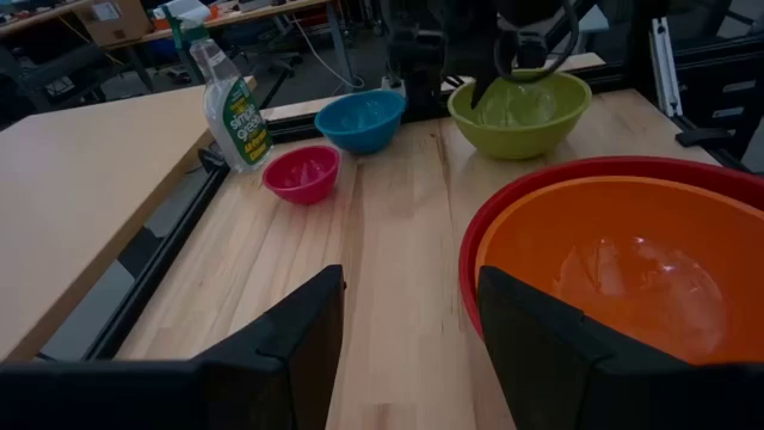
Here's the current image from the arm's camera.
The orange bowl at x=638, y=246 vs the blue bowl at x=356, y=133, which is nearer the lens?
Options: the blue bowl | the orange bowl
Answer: the orange bowl
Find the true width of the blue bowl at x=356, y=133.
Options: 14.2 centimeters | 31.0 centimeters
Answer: 14.2 centimeters
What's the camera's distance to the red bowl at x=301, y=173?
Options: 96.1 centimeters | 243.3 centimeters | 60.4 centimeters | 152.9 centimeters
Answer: 60.4 centimeters
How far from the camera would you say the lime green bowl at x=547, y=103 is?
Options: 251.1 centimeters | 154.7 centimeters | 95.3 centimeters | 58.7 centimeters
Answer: 58.7 centimeters
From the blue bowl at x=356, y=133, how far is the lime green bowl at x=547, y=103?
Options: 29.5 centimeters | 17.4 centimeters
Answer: 29.5 centimeters
